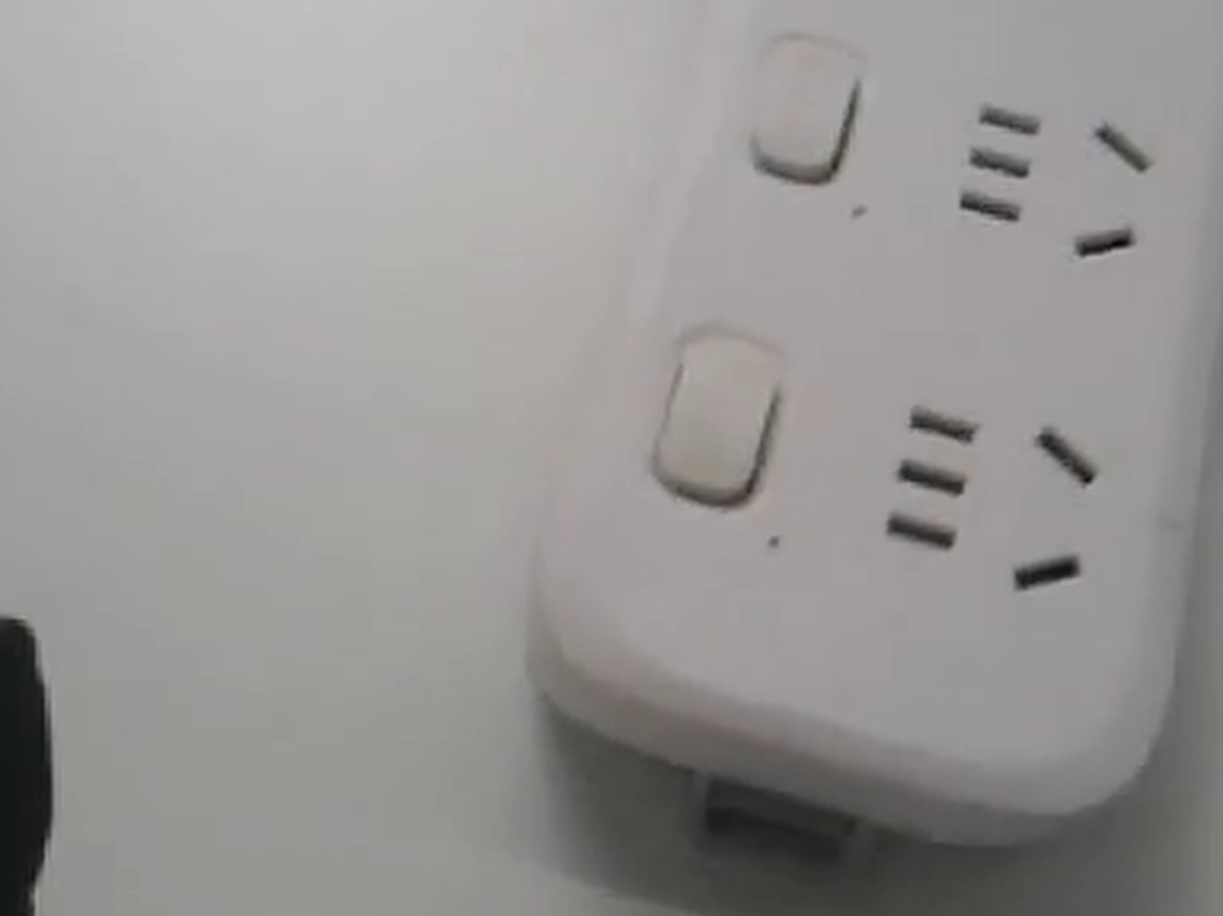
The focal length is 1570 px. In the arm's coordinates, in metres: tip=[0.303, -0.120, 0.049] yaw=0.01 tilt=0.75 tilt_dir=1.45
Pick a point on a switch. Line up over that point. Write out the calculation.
Switch: at (716, 419)
Spot straight below the gripper: (613, 858)
Error right in the image: about 0.007 m
Error up in the image: about 0.042 m
Image right, in the arm's axes = (cos(yaw), sin(yaw)) = (cos(0.01), sin(0.01)) = (1.000, 0.010)
Image up, in the arm's axes = (-sin(yaw), cos(yaw)) = (-0.010, 1.000)
Move = error right * image right + error up * image up = 0.007 * (1.000, 0.010) + 0.042 * (-0.010, 1.000) = (0.007, 0.042) m
Target = tip + move = (0.303, -0.120) + (0.007, 0.042) = (0.310, -0.078) m
Length of the move = sqrt(0.007^2 + 0.042^2) = 0.043 m
Lined up already (within 0.02 m)? 0.043 >= 0.02, so no
